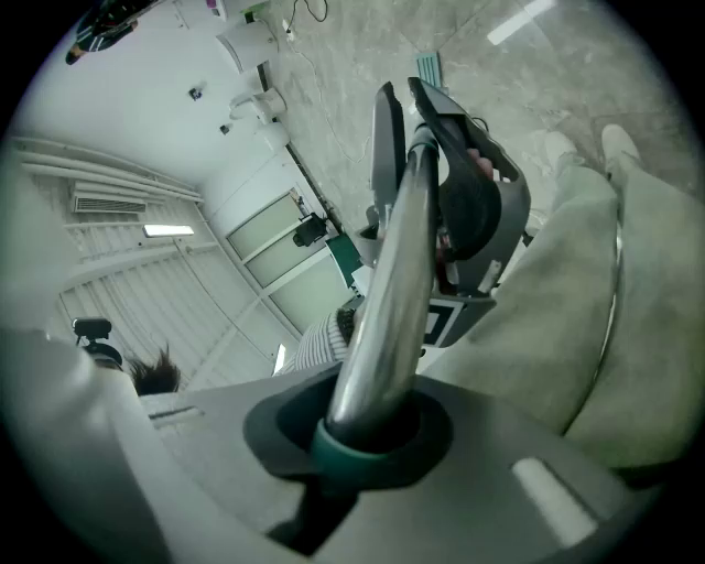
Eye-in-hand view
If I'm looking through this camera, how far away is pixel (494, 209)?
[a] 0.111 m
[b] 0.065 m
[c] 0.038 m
b
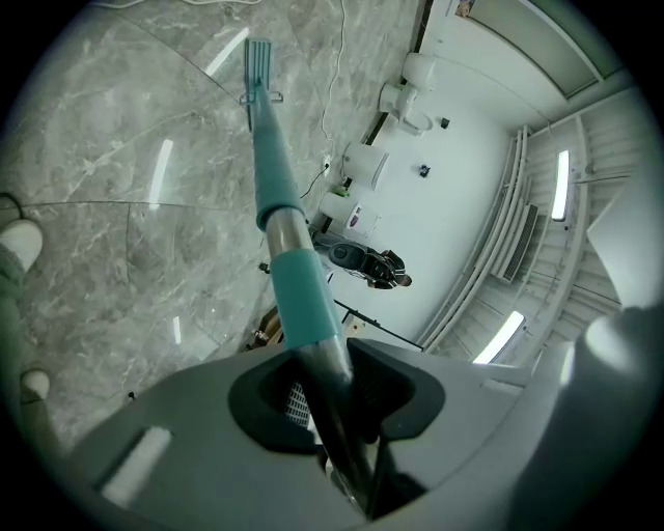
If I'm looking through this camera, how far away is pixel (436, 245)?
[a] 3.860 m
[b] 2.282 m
b
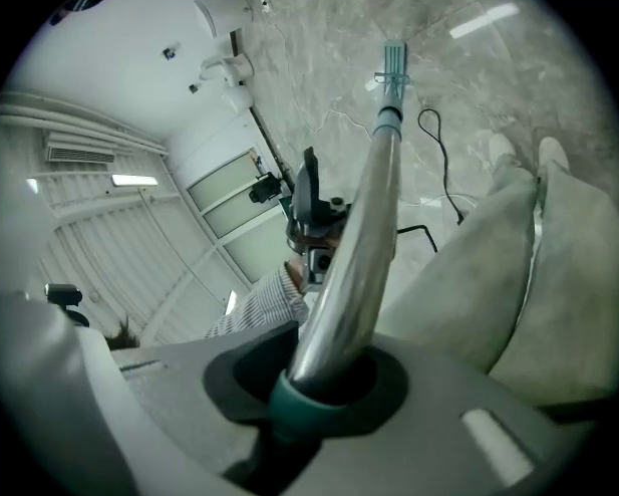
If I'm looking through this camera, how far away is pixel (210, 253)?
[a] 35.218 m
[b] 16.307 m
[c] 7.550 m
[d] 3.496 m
d
